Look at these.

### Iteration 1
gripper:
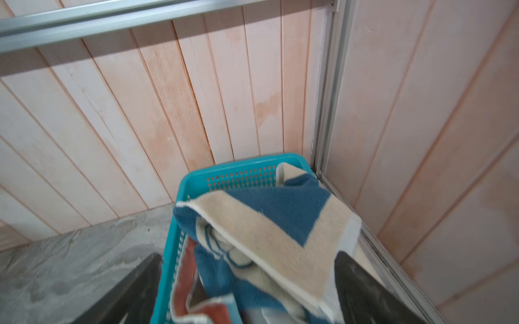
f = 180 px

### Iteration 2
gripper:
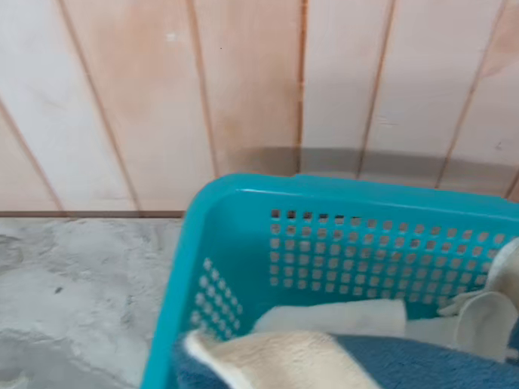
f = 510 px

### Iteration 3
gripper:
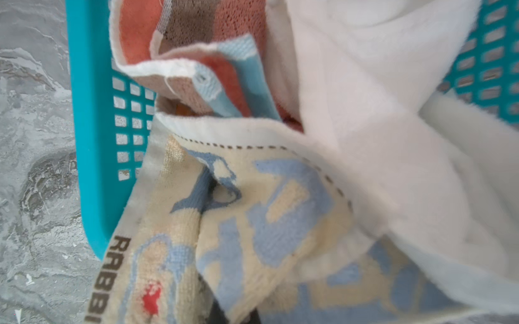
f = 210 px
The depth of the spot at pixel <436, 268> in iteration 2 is 341mm.
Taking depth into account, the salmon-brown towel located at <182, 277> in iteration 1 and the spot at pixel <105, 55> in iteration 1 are 349mm apart.
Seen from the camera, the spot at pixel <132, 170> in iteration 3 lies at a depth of 128mm.
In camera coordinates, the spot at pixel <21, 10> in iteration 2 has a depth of 304mm.
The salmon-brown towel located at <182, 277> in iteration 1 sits 261mm from the camera.
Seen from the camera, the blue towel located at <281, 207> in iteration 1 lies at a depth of 264mm.
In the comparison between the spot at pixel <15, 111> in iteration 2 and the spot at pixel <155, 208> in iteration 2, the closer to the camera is the spot at pixel <15, 111> in iteration 2.
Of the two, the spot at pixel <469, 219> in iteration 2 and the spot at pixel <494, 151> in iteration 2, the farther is the spot at pixel <494, 151> in iteration 2.
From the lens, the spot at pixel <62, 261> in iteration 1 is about 399mm away.
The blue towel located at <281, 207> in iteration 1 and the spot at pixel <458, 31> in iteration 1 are 272mm apart.
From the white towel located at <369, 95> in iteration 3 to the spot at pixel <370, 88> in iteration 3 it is 4mm.
